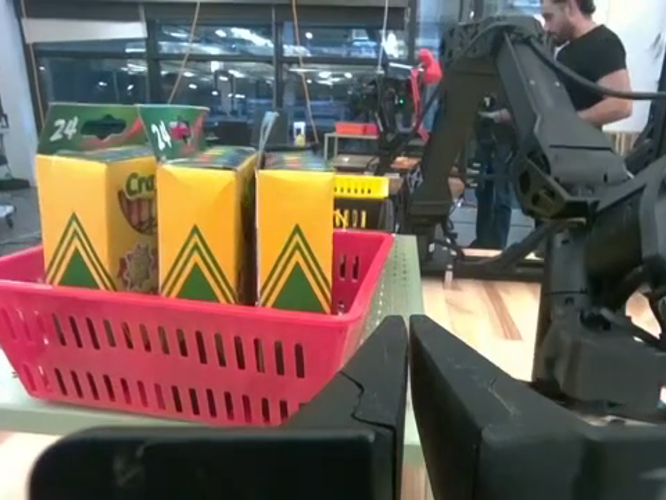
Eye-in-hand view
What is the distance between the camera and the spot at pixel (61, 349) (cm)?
17.8

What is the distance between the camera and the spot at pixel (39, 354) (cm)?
18.2

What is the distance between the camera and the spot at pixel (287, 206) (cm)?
15.5

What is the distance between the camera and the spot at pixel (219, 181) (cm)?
15.5

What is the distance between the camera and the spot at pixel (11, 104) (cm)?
479.0

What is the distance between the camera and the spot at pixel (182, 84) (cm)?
482.3

